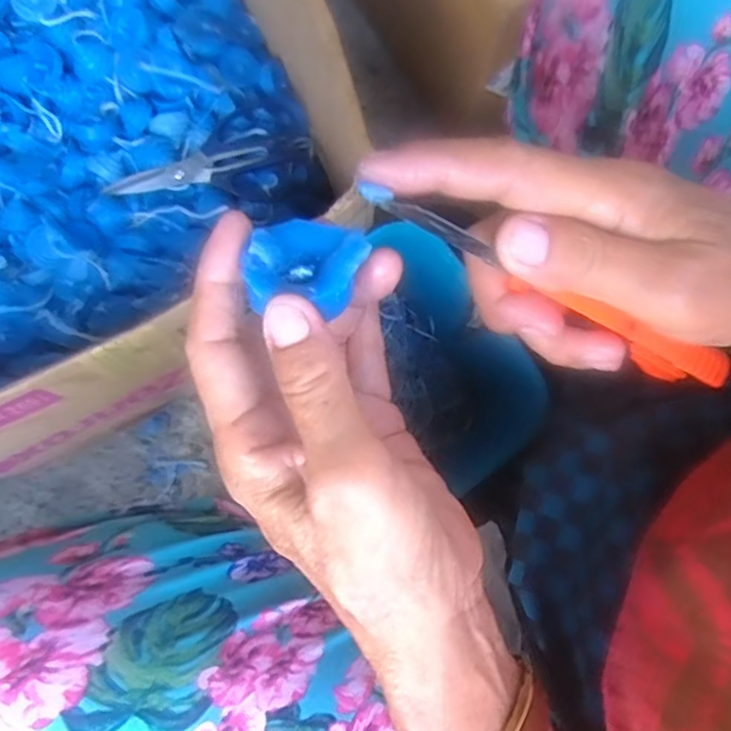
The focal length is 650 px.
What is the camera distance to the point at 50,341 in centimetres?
50.1

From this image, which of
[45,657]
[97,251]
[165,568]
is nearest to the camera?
[45,657]

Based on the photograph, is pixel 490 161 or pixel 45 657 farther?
pixel 45 657

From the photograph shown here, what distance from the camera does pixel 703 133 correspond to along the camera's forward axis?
328 millimetres

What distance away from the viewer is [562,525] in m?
0.319

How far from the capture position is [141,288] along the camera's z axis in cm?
52.6

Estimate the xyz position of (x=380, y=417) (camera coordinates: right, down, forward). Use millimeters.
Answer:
(5, 19, 237)

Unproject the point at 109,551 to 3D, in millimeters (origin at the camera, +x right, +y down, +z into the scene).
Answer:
(-113, 82, 289)

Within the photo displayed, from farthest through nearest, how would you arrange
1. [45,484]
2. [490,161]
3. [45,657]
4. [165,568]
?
[45,484] > [165,568] > [45,657] > [490,161]

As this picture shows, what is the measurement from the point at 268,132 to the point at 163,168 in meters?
0.098

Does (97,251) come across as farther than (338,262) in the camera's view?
Yes

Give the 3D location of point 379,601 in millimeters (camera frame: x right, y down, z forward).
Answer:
(4, 66, 182)

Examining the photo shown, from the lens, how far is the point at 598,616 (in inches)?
11.10

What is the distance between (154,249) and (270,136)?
0.455ft

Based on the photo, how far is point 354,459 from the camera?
175 millimetres

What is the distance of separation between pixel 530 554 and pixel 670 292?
167 millimetres

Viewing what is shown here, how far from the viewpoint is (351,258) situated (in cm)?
20.3

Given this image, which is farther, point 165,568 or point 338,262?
point 165,568

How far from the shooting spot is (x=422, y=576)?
0.603 feet

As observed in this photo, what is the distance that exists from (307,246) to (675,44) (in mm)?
238

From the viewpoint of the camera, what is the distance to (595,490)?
0.313m

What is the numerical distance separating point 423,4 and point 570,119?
340 mm

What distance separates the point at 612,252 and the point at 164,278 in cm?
41.3
